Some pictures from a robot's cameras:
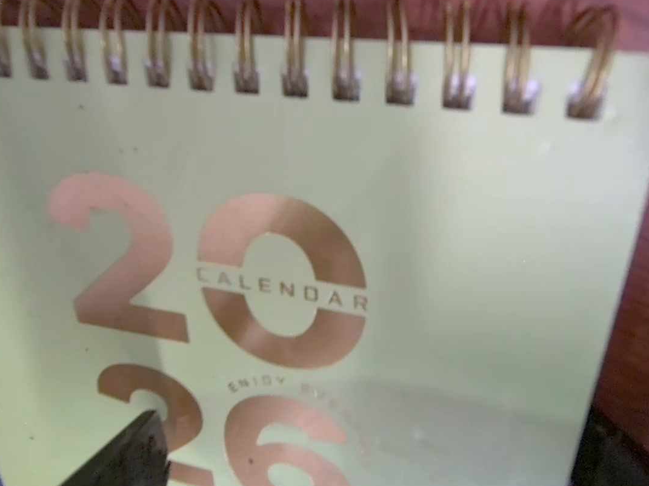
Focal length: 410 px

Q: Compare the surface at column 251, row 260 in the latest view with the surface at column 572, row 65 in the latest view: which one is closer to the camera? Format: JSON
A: {"estimate": "surface at column 572, row 65 in the latest view"}
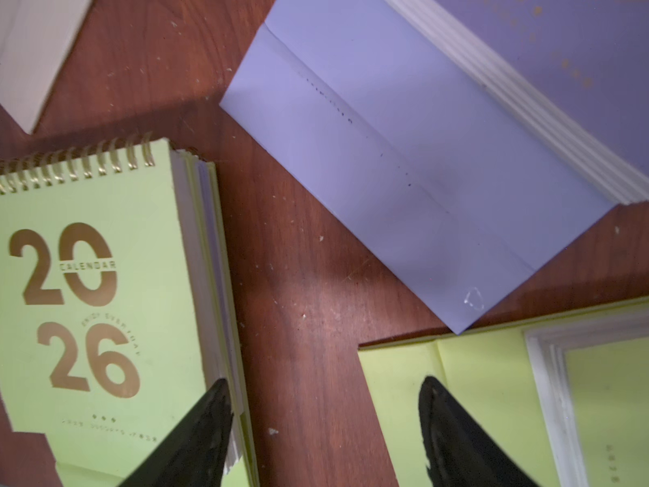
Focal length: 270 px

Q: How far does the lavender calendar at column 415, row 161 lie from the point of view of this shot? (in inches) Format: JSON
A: {"estimate_in": 4.5}
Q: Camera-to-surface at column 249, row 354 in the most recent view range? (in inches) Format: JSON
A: {"estimate_in": 6.2}
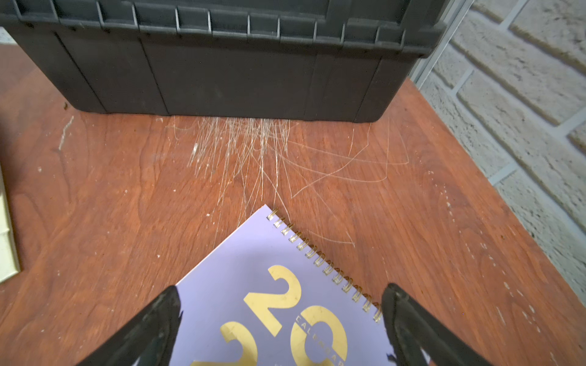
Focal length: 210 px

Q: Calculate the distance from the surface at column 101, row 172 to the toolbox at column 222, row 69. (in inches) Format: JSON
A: {"estimate_in": 5.9}
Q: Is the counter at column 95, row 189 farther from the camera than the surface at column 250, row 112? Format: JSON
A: {"estimate": false}
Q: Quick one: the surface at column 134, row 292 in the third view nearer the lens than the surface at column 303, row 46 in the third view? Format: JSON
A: {"estimate": true}
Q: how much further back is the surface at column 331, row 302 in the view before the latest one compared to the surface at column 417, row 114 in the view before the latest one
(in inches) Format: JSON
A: {"estimate_in": 1.2}
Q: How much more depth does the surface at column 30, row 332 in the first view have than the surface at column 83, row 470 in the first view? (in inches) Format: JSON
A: {"estimate_in": 1.0}
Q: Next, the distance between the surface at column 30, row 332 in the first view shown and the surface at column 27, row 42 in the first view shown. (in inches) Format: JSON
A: {"estimate_in": 2.5}
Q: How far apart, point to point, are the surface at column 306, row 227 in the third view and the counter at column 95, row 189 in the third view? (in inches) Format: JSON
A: {"estimate_in": 7.7}
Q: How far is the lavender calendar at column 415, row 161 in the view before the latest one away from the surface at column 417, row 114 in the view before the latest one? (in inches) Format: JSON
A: {"estimate_in": 0.7}
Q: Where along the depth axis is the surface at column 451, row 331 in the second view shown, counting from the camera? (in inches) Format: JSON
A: {"estimate_in": 5.0}
